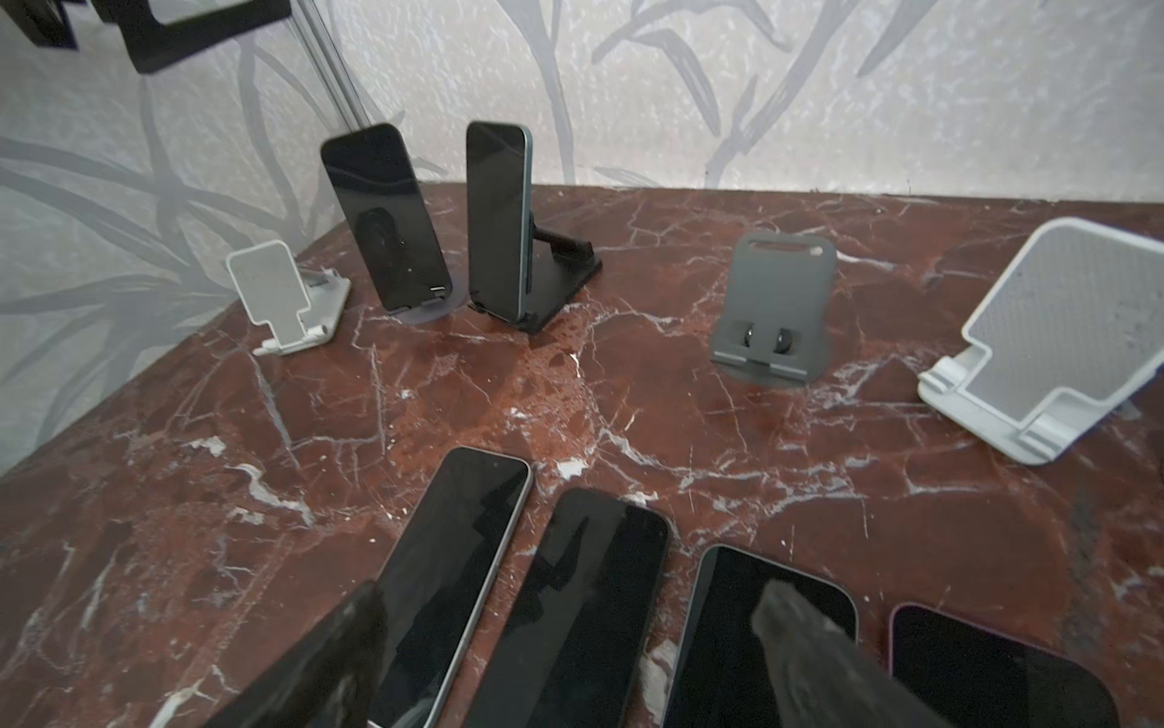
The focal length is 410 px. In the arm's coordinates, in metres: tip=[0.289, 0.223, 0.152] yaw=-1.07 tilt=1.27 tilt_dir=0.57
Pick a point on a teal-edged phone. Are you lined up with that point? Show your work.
Teal-edged phone: pixel (498, 220)
Going straight down, the gripper lands at: (628, 708)
Error right in the image ~ -0.065 m
Error up in the image ~ 0.294 m
Image right, in the arm's axes = (cos(yaw), sin(yaw)) = (cos(-1.07), sin(-1.07)) = (0.480, -0.877)
Image up, in the arm's axes = (-sin(yaw), cos(yaw)) = (0.877, 0.480)
Move = error right * image right + error up * image up = -0.065 * (0.480, -0.877) + 0.294 * (0.877, 0.480) = (0.227, 0.198) m
Goal = tip + move = (0.289, 0.223) + (0.227, 0.198) = (0.516, 0.421) m
Distance to move = sqrt(0.227**2 + 0.198**2) = 0.301 m
Lined up (within 0.02 m)? 0.301 >= 0.02, so no
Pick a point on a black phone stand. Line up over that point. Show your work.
Black phone stand: pixel (561, 278)
Going straight down, the gripper lands at: (628, 708)
Error right in the image ~ -0.028 m
Error up in the image ~ 0.324 m
Image right, in the arm's axes = (cos(yaw), sin(yaw)) = (cos(-1.07), sin(-1.07)) = (0.480, -0.877)
Image up, in the arm's axes = (-sin(yaw), cos(yaw)) = (0.877, 0.480)
Move = error right * image right + error up * image up = -0.028 * (0.480, -0.877) + 0.324 * (0.877, 0.480) = (0.271, 0.180) m
Goal = tip + move = (0.289, 0.223) + (0.271, 0.180) = (0.560, 0.403) m
Distance to move = sqrt(0.271**2 + 0.180**2) = 0.325 m
Lined up already (within 0.02 m)? 0.325 >= 0.02, so no
